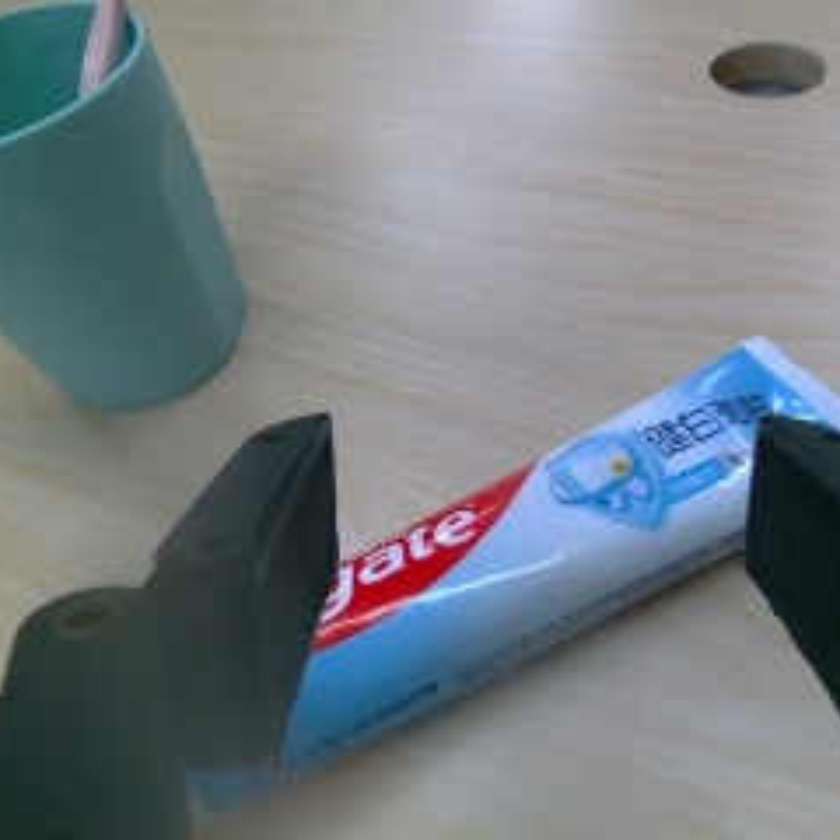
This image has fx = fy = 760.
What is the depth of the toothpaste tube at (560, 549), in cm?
18.1
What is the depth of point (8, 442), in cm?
25.4
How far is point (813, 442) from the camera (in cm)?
9.2
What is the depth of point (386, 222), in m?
0.304
